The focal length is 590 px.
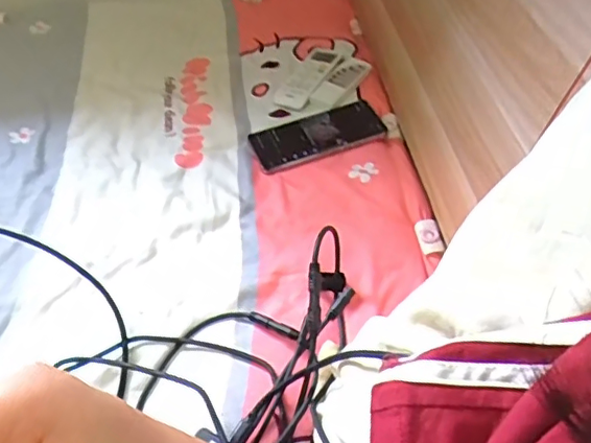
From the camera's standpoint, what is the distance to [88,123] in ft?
2.623

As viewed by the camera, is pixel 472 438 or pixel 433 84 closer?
pixel 472 438

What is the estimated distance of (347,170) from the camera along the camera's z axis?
0.693 meters

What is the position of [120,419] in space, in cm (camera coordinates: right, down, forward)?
(-4.9, 5.5, 16.5)

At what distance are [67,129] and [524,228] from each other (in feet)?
2.140

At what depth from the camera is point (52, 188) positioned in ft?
2.361

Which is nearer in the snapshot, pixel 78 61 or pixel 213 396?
pixel 213 396

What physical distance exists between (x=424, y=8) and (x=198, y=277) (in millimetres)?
412

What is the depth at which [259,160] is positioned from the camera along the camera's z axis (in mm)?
726

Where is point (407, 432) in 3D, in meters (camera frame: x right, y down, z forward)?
(0.053, 0.100, 0.281)

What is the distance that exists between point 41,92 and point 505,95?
0.655 m

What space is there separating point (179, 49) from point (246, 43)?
0.350 feet

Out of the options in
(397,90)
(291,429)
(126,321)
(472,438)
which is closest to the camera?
(472,438)

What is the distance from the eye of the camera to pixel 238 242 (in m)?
0.641

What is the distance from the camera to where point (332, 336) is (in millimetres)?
535

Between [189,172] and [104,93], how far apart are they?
8.93 inches

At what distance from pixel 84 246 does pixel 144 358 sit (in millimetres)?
185

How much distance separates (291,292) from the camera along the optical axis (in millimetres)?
581

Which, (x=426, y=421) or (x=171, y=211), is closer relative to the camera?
(x=426, y=421)

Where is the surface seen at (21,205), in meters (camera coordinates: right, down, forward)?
(-0.322, -0.019, 0.693)

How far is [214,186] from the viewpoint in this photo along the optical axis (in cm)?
70.6

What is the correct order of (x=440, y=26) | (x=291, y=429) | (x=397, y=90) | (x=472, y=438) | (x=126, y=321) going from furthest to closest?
(x=397, y=90) > (x=440, y=26) > (x=126, y=321) > (x=291, y=429) > (x=472, y=438)

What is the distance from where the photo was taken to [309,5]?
1.020 m
